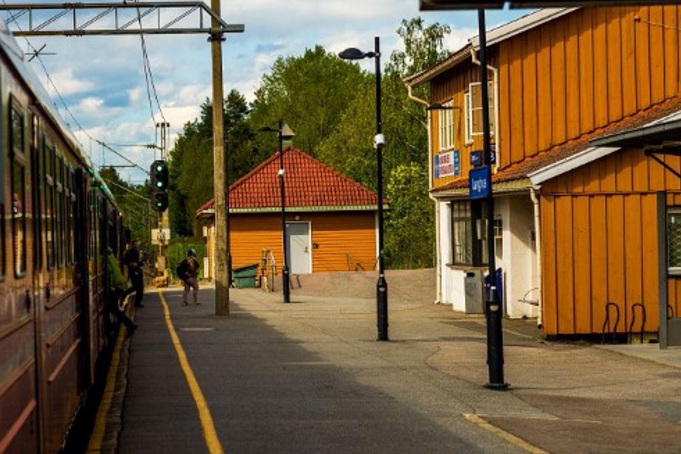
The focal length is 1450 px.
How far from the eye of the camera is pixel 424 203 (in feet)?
250

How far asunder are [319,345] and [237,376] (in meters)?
5.69

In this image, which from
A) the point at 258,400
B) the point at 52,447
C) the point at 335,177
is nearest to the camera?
the point at 52,447

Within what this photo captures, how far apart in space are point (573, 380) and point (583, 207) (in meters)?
7.99

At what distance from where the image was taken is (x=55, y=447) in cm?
902

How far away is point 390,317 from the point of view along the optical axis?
33.1 m

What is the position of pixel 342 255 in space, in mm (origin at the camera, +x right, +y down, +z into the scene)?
(69, 1166, 59221)

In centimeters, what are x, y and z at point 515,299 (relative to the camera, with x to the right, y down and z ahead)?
(375, 154, 3101)

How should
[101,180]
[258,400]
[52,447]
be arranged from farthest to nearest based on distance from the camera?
1. [101,180]
2. [258,400]
3. [52,447]

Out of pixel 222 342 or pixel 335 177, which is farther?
pixel 335 177

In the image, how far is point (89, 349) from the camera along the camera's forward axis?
13741mm

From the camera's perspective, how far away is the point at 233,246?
190ft

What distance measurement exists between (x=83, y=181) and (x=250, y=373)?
16.1 ft

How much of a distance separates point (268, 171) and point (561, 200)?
35.7m

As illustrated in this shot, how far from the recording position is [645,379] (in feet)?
60.2

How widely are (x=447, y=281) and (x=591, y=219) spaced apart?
11978mm

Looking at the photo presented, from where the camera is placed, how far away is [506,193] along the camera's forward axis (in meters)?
28.5

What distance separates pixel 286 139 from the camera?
146 ft

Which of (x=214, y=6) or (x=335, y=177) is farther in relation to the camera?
(x=335, y=177)

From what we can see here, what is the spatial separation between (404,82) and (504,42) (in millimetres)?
8318

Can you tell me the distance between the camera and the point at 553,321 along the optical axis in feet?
83.1

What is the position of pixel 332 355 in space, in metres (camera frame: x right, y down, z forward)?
(-0.11, 1.89, 21.38)

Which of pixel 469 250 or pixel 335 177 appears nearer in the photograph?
pixel 469 250
